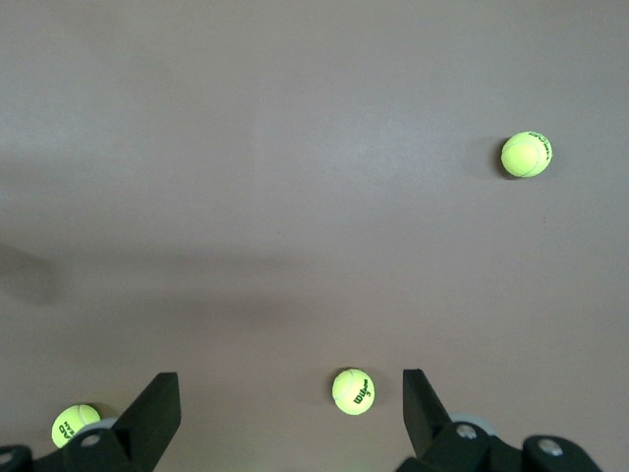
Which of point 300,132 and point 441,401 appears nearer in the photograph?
point 300,132

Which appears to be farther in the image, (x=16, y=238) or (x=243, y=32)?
(x=16, y=238)

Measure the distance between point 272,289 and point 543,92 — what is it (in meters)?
0.531

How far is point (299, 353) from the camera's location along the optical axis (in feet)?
2.116

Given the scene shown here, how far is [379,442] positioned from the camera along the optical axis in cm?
66.7

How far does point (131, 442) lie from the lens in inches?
4.55

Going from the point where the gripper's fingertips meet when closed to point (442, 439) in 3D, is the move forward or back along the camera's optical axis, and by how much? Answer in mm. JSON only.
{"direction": "back", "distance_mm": 60}

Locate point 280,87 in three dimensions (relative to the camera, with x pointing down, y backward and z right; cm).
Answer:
(-23.3, -58.8, -5.6)

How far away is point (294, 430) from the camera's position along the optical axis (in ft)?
2.179

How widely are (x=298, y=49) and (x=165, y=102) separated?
222 millimetres

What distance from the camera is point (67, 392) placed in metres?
0.655

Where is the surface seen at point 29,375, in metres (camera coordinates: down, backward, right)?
(0.238, -0.651, -0.495)

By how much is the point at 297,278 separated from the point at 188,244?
18.7 centimetres

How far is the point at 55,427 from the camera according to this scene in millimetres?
615

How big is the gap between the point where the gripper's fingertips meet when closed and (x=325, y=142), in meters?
0.484

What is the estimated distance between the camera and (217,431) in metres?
0.665

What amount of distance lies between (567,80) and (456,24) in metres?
0.195

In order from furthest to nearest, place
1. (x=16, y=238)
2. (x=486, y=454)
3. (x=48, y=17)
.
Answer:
(x=16, y=238) → (x=48, y=17) → (x=486, y=454)

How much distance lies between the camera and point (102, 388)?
2.146 feet

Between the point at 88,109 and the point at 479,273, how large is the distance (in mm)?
679

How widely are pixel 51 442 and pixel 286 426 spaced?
0.417 m

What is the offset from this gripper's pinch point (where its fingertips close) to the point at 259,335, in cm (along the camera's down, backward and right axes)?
(10.6, -47.7, -8.5)

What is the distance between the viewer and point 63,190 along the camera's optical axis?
1.998 ft

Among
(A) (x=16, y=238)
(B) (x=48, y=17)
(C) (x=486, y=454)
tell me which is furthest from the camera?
(A) (x=16, y=238)

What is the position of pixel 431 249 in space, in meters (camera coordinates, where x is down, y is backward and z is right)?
(0.019, -0.621, 0.188)

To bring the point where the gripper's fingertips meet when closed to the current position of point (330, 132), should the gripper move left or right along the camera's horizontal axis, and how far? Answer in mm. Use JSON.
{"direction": "right", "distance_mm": 33}

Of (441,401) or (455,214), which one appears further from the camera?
(441,401)
